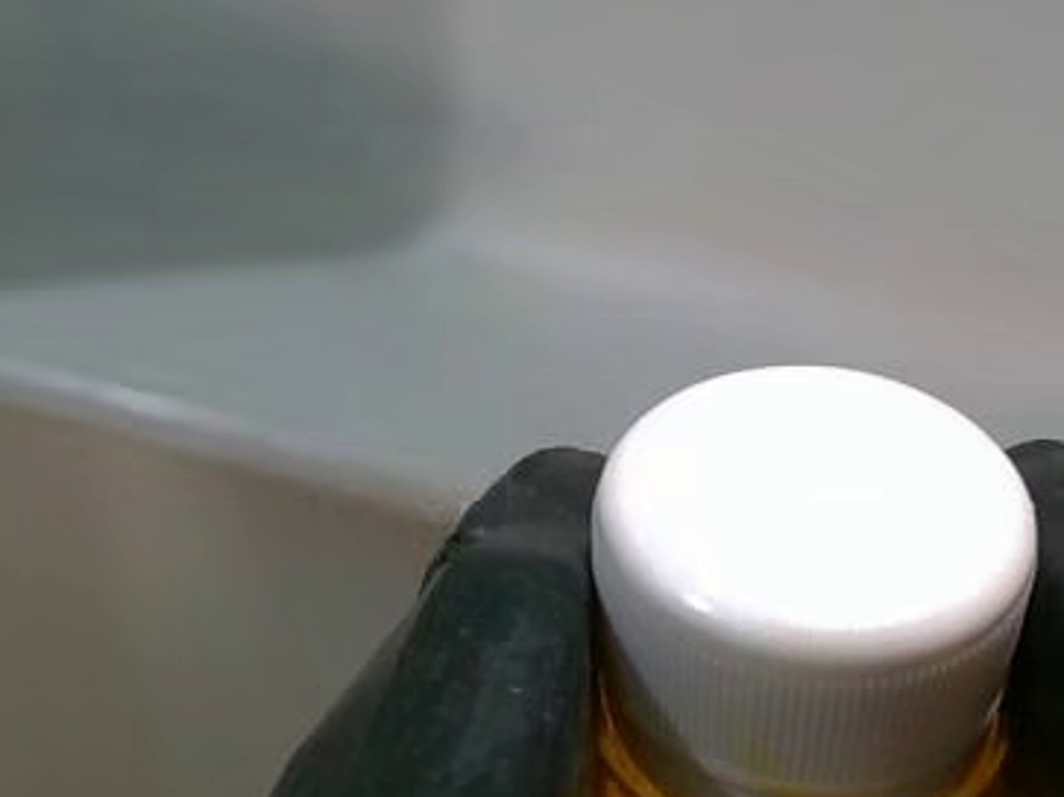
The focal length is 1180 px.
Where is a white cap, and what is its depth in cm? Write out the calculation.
Pixel: (807, 534)
Opposite edges: (602, 602), (1024, 602)
Size in pixels = 1024 - 602 = 422 px
Real size ~ 2.5 cm
Depth = focal length * real size / size in pixels = 1180 * 2.5 / 422 = 7.0 cm
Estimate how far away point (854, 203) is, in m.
0.184
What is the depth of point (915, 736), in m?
0.070
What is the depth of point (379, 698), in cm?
6.2
